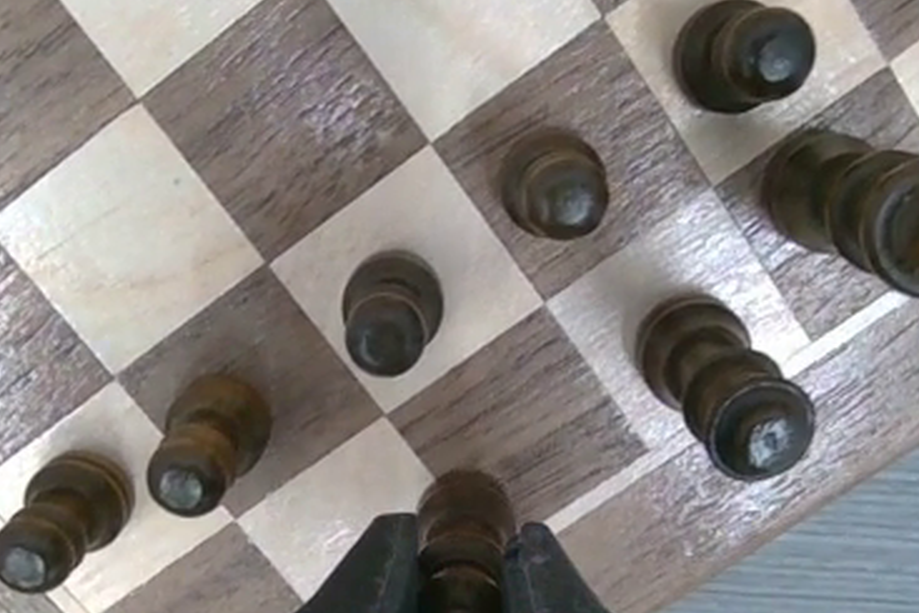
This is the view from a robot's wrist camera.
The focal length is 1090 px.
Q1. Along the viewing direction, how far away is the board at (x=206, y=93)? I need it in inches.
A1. About 6.2in from the camera.

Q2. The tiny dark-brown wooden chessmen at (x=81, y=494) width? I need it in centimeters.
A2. 1.2cm

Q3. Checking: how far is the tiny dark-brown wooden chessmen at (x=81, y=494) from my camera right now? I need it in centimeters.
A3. Roughly 16.4cm.

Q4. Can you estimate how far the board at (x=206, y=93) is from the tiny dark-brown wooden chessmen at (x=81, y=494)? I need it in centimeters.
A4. I get 6.3cm.

